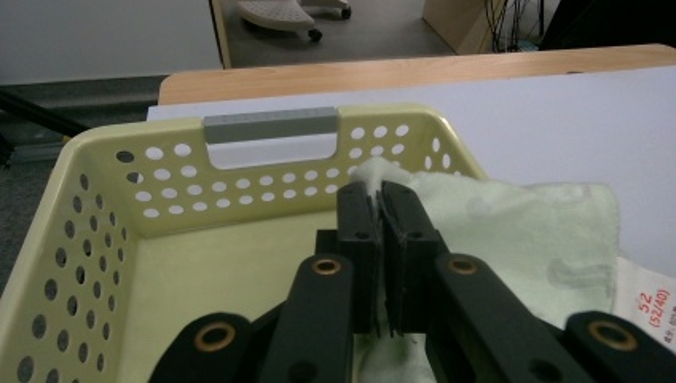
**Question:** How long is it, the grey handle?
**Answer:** 0.077 metres

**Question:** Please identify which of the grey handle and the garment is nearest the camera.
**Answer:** the garment

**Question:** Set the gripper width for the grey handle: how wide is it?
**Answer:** 0.015 metres

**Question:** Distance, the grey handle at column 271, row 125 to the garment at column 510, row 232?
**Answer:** 0.146 metres

